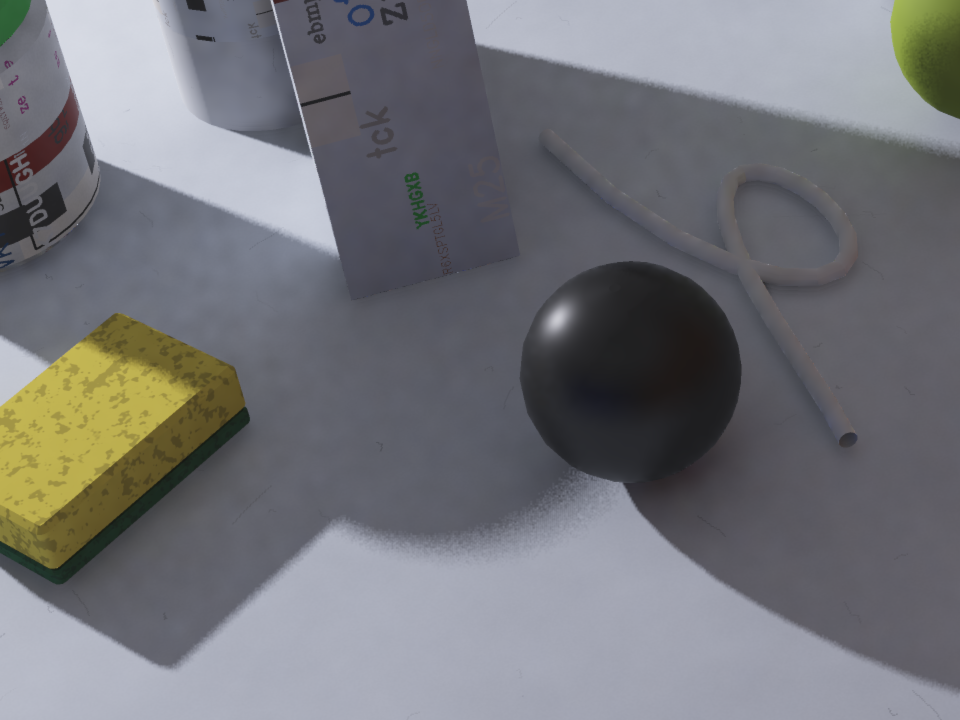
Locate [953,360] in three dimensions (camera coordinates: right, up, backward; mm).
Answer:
(147, 0, -920)

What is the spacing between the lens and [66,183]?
3.383 feet

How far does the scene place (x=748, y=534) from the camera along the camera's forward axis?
2.883 feet

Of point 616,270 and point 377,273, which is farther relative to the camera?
point 377,273

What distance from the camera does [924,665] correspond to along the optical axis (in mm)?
828

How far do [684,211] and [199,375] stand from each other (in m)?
0.18

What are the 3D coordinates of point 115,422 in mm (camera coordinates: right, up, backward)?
(-115, -20, -929)

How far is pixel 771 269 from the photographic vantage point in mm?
959

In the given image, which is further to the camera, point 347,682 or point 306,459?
point 306,459

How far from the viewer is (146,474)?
3.033 ft

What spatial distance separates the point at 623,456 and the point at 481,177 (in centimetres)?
14.1

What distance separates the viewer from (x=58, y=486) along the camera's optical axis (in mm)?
911

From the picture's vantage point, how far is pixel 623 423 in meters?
0.86

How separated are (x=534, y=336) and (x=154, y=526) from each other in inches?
5.52

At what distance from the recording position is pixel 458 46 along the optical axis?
3.075ft

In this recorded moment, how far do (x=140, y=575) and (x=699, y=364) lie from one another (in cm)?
18.7

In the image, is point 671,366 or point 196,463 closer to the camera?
point 671,366
